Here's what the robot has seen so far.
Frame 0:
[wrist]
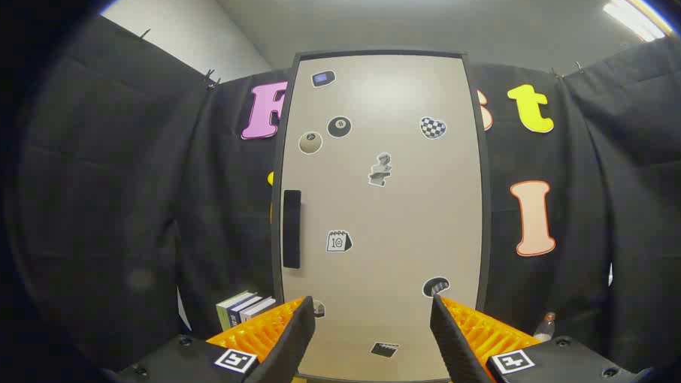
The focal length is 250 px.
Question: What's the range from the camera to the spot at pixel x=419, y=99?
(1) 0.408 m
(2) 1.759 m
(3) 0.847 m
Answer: (1)

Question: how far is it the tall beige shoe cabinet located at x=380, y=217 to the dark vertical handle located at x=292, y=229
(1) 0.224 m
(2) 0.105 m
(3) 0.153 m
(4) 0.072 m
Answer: (3)

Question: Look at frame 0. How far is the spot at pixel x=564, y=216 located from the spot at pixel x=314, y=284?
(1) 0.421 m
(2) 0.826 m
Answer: (2)

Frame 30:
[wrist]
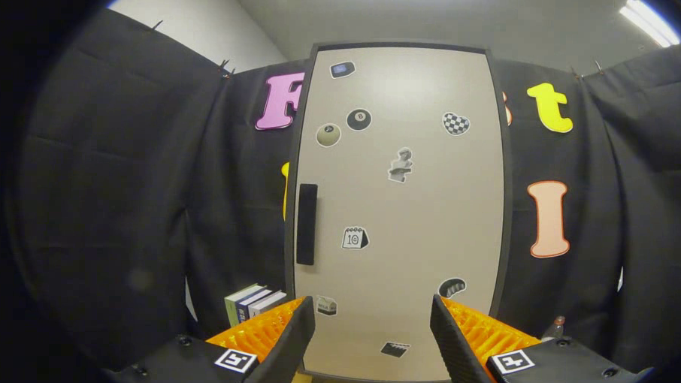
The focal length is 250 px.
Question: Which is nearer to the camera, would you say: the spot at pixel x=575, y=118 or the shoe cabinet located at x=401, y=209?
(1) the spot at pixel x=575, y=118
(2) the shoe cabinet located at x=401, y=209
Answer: (2)

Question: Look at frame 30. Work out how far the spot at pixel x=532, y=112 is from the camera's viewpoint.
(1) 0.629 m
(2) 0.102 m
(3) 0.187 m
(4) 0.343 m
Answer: (1)

